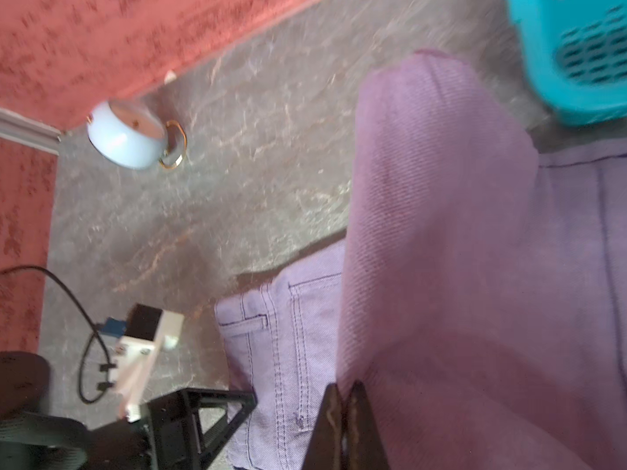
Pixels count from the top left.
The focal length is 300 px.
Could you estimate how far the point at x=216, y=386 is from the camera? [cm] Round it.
That's 37 cm.

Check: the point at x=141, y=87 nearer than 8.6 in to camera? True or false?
False.

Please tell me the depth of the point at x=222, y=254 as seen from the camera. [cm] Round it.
Close to 39 cm.

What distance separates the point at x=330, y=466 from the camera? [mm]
It's roughly 64 mm from the lens.

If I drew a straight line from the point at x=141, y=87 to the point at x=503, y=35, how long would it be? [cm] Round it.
Approximately 55 cm.

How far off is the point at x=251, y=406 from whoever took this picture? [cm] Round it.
Maybe 31 cm.

